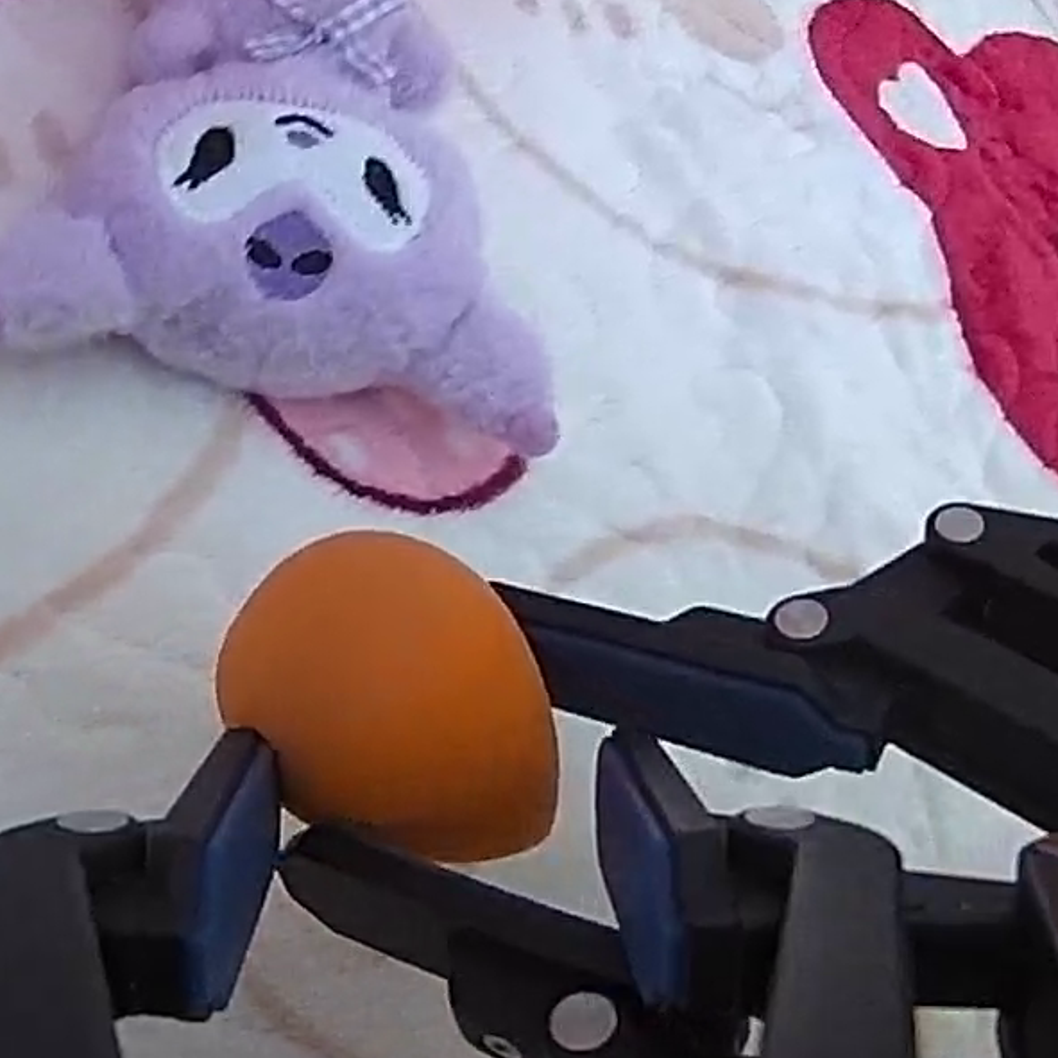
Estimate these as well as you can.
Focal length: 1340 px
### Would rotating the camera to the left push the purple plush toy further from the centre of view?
no

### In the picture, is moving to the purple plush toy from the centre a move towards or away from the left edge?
towards

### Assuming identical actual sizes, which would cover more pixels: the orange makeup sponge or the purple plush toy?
the orange makeup sponge

